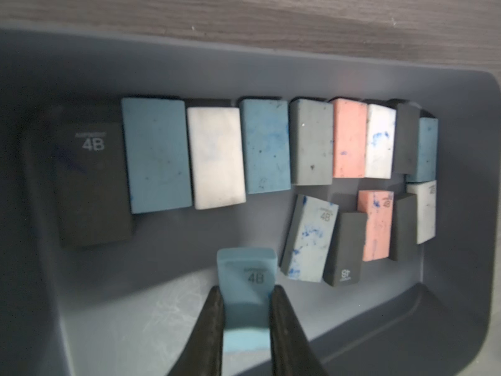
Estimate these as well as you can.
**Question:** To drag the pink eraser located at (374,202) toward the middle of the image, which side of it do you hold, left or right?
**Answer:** left

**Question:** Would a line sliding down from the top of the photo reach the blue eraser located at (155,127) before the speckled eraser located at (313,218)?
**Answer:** yes

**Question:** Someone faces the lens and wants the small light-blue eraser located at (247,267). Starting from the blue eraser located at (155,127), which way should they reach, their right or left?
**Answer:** left

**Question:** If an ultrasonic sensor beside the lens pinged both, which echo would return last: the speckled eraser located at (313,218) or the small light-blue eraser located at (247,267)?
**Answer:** the speckled eraser

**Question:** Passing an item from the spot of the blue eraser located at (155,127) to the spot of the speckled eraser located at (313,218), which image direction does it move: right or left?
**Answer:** right

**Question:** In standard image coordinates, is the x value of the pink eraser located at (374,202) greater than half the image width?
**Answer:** yes

